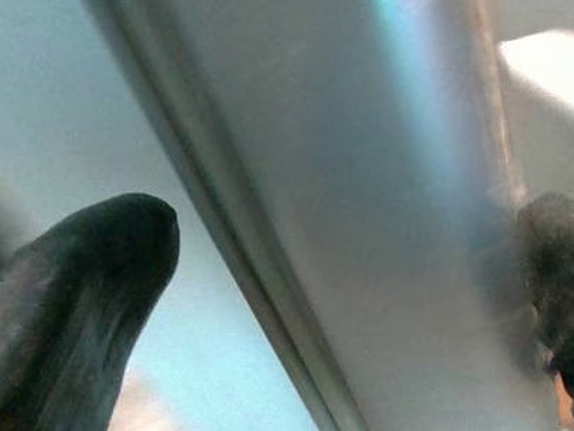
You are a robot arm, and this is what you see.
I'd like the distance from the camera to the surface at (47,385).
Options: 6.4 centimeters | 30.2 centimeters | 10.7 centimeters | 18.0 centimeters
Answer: 6.4 centimeters
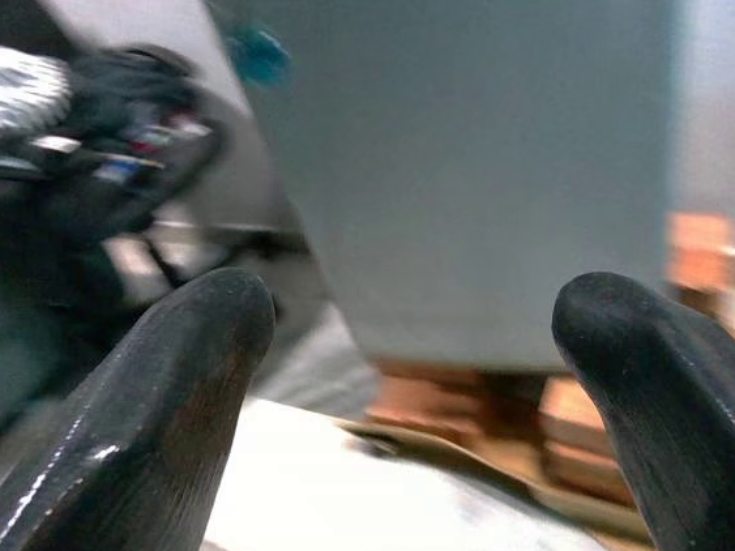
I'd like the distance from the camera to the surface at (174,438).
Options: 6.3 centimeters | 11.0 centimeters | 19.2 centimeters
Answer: 6.3 centimeters
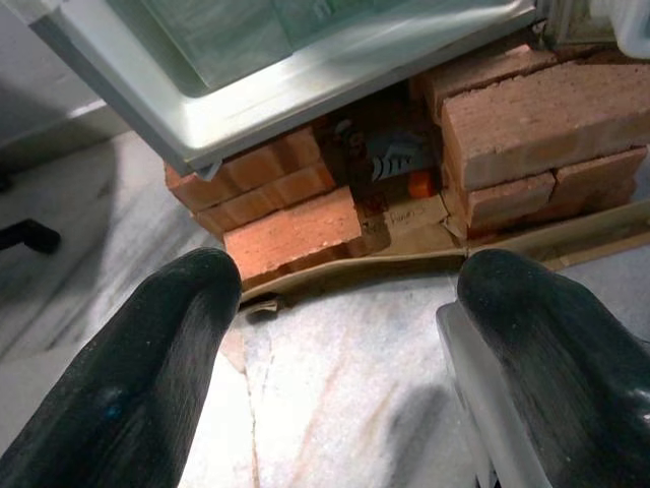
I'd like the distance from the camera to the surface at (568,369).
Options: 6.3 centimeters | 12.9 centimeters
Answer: 6.3 centimeters
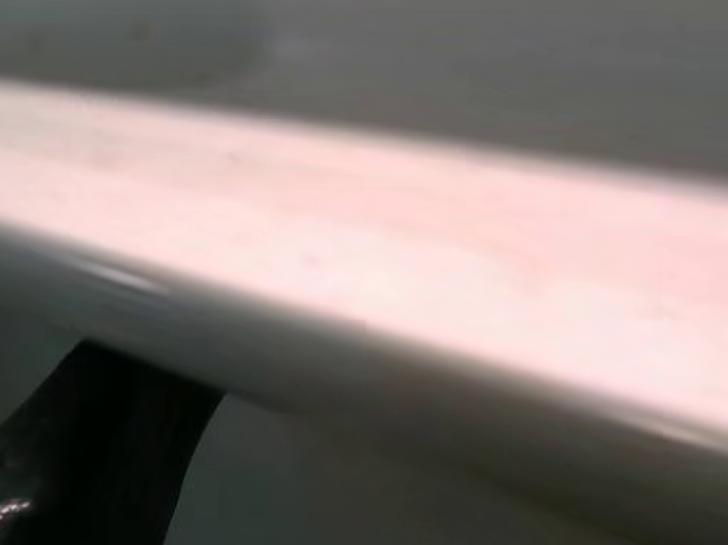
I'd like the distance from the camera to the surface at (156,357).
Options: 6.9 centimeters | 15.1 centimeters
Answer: 6.9 centimeters
